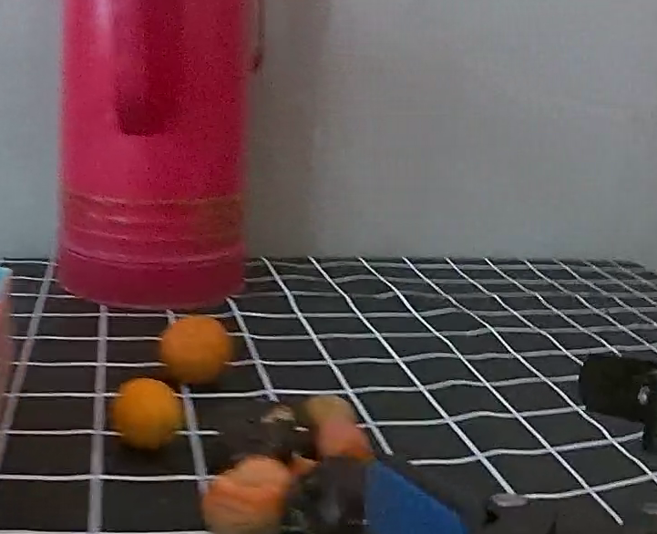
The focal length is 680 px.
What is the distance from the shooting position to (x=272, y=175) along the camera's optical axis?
24.46 inches

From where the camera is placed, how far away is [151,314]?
0.457m

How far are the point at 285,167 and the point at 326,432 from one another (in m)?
0.367

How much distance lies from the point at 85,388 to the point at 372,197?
38.1 cm

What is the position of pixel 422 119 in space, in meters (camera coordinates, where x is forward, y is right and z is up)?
(0.655, 0.096, 0.142)

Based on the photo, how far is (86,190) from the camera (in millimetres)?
455

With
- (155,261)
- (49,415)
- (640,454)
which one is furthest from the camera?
(155,261)

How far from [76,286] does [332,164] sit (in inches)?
10.73

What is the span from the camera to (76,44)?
431 millimetres

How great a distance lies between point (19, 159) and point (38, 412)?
31.3cm

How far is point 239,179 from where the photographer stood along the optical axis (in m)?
0.501

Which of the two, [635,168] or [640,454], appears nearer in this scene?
[640,454]

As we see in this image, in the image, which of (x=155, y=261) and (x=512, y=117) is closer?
(x=155, y=261)

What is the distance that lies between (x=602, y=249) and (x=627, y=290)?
12.2 centimetres

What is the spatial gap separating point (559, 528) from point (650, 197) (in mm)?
784

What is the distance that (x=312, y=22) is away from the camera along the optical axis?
59.8cm

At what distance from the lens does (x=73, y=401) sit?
331mm

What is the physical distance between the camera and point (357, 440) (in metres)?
0.291

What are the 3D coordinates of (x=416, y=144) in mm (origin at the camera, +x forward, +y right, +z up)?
(658, 89, 119)

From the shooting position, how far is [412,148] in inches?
25.91

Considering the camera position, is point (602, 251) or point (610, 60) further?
point (602, 251)

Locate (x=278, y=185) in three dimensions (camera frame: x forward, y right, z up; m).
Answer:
(0.626, -0.045, 0.075)

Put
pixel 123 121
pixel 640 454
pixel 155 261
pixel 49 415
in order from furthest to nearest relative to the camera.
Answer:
pixel 155 261
pixel 123 121
pixel 640 454
pixel 49 415
